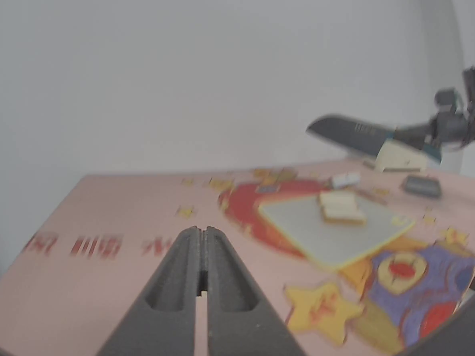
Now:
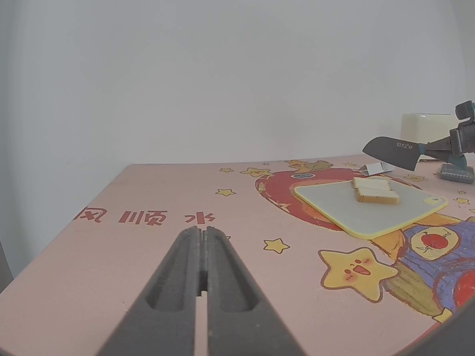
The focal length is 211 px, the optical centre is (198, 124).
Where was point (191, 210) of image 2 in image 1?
[150, 234]
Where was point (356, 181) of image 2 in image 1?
[322, 196]
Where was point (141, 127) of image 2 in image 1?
[99, 133]
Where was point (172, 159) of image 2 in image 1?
[132, 168]
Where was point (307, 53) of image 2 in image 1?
[277, 59]
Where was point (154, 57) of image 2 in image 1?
[115, 58]
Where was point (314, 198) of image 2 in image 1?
[279, 218]
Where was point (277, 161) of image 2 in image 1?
[241, 170]
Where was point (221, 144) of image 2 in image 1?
[184, 153]
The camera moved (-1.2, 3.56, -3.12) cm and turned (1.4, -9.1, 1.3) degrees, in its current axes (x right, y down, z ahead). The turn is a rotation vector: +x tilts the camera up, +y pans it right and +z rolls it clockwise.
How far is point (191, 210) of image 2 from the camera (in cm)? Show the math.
Same point in image 1: (150, 234)
Lens distortion: too large to triangulate
Depth ~ 31.5 cm
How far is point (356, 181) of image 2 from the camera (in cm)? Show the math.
Same point in image 1: (322, 196)
Lens distortion: too large to triangulate
Depth ~ 36.0 cm
